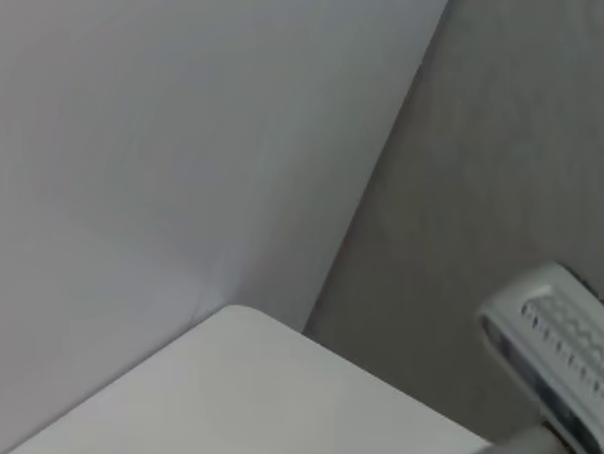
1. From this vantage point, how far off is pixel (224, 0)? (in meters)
The camera is 0.618 meters from pixel (224, 0).
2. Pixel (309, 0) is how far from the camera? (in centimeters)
It's about 74.0 centimeters away.
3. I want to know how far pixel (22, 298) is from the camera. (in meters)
Pixel (22, 298) sits about 0.568 meters away.
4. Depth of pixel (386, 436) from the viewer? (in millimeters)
About 812 millimeters.
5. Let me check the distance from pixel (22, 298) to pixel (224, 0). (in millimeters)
About 196 millimeters apart.
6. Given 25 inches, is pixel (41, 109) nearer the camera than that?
Yep
